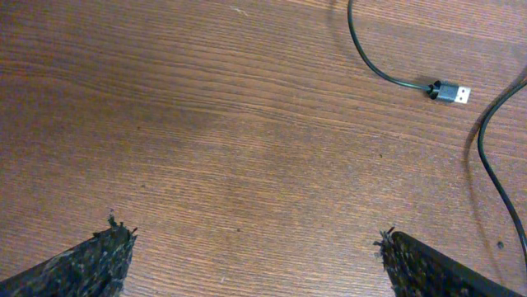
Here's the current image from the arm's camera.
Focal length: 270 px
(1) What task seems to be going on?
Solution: The gripper may be about to handle a USB cable, though it isn't holding anything yet.
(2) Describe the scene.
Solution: A brown wood-grain surface fills the view and is mostly empty. A black cable with a USB plug comes in from the top, and another stretch of black cable curves along the right edge. Two dark, rough-textured gripper tips show at the bottom corners.
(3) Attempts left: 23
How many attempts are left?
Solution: 23 attempts
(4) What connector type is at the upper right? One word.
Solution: USB
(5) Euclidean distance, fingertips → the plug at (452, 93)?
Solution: 20.3 cm.
